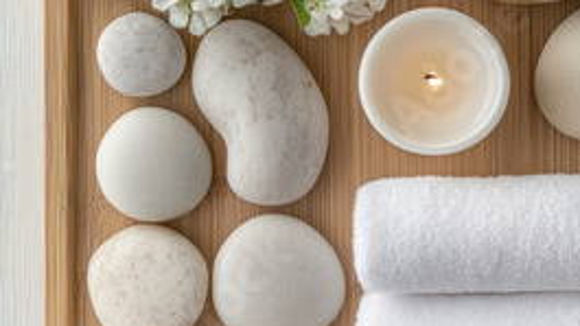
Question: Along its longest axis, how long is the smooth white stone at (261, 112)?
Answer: about 8.1cm

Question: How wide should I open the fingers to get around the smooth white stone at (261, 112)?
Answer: about 4.6cm

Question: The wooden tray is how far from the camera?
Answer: about 70.5cm

